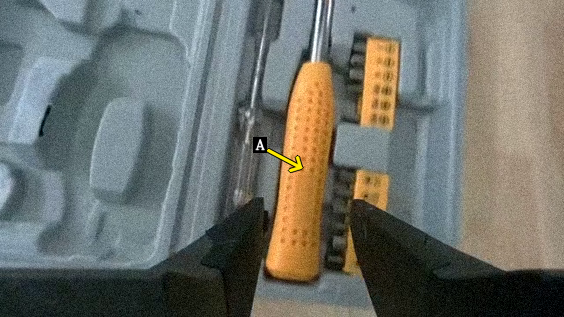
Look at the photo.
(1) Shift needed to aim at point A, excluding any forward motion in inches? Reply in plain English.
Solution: Move 0.1 in to the left and 0.2 in up to align with point A.
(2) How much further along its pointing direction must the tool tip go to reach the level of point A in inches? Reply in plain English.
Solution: It's 1.2 in.
